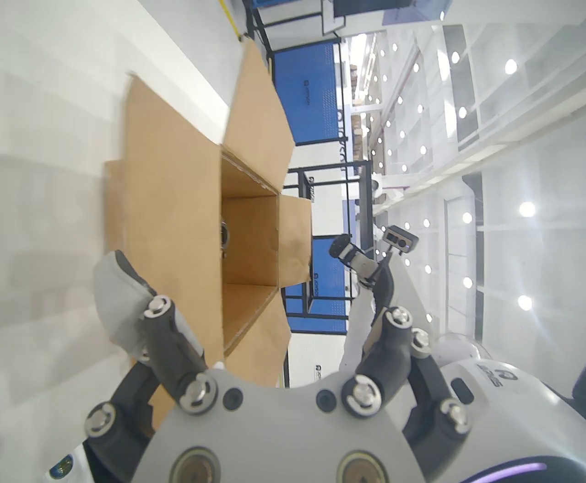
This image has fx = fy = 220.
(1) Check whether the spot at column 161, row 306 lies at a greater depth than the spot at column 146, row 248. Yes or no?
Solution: No
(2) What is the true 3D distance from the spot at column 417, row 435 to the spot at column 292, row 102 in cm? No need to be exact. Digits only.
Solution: 399
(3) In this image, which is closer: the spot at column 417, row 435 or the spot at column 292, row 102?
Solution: spot at column 417, row 435
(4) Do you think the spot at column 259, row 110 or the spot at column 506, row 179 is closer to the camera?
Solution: spot at column 259, row 110
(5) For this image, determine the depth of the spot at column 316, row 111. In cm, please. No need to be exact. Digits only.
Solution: 326
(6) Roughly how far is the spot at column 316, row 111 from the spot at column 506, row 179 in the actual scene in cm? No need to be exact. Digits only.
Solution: 361
